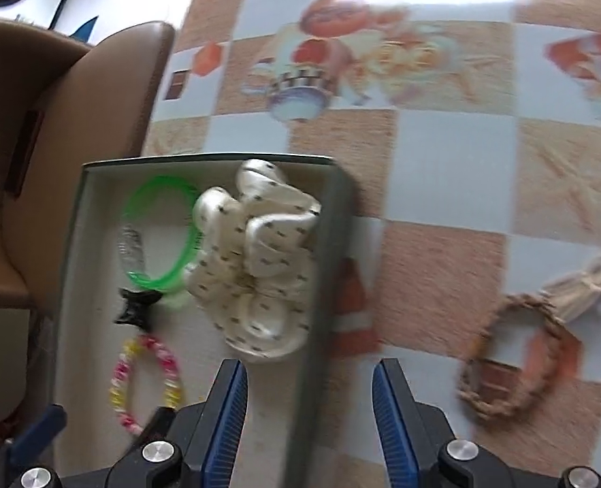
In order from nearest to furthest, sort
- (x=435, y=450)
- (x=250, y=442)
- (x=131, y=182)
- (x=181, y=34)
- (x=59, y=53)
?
(x=435, y=450) → (x=250, y=442) → (x=131, y=182) → (x=181, y=34) → (x=59, y=53)

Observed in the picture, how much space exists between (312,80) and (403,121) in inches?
2.69

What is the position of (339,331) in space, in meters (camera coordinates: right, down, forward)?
(0.021, 0.046, 0.218)

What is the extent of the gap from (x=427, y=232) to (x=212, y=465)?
0.164 meters

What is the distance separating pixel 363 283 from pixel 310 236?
0.133 ft

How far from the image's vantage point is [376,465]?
197mm

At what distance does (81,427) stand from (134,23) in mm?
1487

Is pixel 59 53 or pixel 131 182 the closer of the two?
pixel 131 182

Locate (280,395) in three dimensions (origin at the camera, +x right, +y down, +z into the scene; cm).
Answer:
(-1.2, 8.4, 22.3)

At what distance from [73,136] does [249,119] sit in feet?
1.504

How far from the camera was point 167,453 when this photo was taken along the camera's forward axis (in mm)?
74

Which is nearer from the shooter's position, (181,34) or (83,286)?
(83,286)

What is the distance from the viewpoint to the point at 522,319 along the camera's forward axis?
178mm

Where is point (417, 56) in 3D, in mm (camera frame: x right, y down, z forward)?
(68, -111, 222)

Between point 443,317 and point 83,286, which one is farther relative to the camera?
point 83,286

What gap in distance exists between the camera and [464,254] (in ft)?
0.642

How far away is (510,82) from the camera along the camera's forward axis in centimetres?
19.5

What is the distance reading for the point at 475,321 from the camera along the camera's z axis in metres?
0.188

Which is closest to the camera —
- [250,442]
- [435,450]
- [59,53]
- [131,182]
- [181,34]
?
[435,450]

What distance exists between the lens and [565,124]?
0.179 meters

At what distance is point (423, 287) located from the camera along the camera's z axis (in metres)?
0.203

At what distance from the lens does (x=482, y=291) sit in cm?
18.9

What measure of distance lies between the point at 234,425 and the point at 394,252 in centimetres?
14.0
